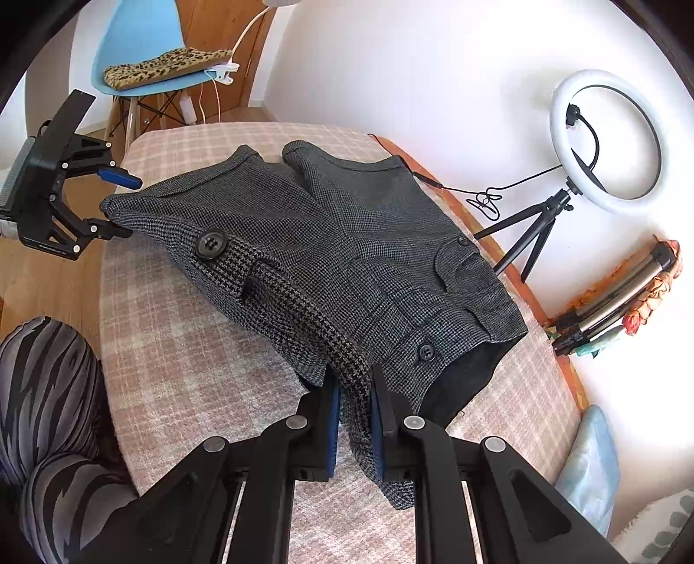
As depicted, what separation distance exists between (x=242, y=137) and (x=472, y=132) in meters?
0.48

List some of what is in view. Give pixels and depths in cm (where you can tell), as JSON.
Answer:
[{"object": "tripod", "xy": [553, 207], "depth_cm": 32.5}, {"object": "blue chair", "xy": [143, 52]}, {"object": "folded blue cloth", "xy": [586, 460]}, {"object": "pants", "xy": [330, 260], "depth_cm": 26.0}]

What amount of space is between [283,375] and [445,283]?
8.40 inches

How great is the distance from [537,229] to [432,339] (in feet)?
0.95

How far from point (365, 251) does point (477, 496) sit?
0.25 metres

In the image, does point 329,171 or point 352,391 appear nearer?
point 352,391

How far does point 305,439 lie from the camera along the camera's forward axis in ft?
0.23

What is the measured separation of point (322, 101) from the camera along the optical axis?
85.5 centimetres

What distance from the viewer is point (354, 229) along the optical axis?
29.5cm

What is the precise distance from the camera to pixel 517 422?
0.857ft

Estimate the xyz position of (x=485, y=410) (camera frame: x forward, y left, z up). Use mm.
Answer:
(254, -151, -123)

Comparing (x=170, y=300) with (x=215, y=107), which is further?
(x=215, y=107)

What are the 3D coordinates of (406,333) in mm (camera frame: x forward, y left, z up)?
(249, -53, -31)

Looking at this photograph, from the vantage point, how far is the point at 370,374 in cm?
10.2

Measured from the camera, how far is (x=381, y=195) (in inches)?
13.96

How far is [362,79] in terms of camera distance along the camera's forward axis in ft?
2.15

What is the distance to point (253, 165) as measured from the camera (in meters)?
0.31

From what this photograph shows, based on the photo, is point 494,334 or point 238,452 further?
point 494,334
